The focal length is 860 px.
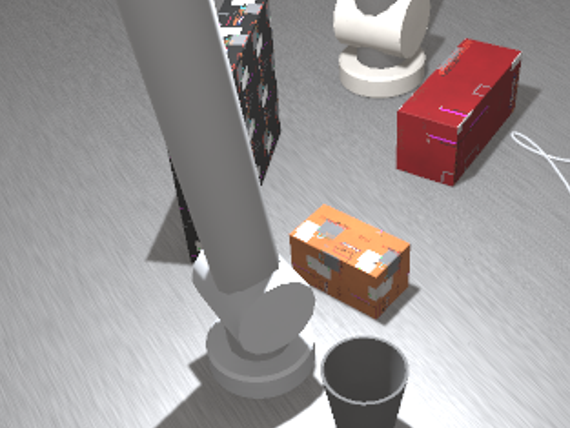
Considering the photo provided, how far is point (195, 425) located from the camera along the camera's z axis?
0.86 m

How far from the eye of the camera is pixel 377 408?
0.77m

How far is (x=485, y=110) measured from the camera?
1116mm

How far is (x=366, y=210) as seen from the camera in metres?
1.09

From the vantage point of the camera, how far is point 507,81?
1152 mm

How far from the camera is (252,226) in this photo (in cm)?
75.5

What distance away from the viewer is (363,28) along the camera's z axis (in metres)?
1.22

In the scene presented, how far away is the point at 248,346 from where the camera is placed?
819 mm

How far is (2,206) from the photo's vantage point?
1152 millimetres

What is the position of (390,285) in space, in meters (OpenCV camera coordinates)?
(0.115, 0.078, 0.943)
